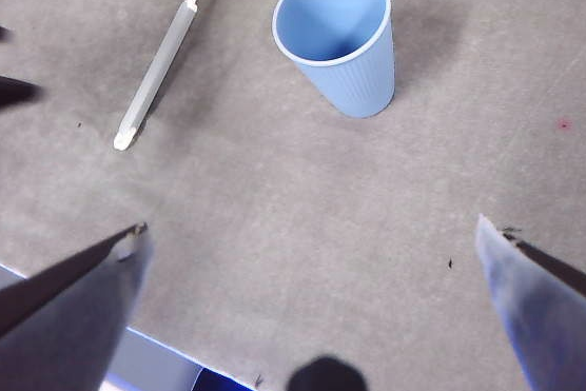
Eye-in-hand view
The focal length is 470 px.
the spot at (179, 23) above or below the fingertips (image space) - above
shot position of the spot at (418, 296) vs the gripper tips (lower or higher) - lower
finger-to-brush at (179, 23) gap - 0.40 m
